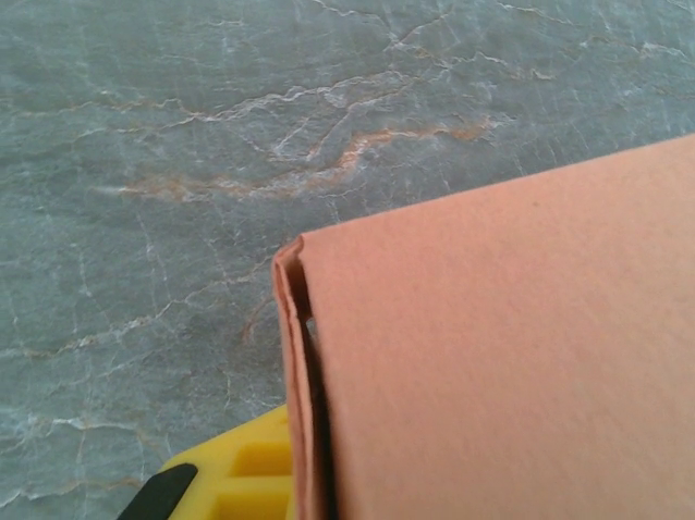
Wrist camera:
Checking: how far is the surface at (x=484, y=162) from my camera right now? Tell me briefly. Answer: 8.2 inches.
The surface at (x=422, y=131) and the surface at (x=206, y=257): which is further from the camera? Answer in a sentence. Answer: The farther one is the surface at (x=422, y=131).
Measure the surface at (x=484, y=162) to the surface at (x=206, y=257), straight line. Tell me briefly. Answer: approx 5.4 inches
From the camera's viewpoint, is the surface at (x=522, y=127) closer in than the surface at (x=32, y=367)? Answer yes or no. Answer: No.
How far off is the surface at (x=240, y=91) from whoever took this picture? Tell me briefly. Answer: 6.9 inches.
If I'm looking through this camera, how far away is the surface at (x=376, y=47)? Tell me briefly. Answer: 7.9 inches from the camera.
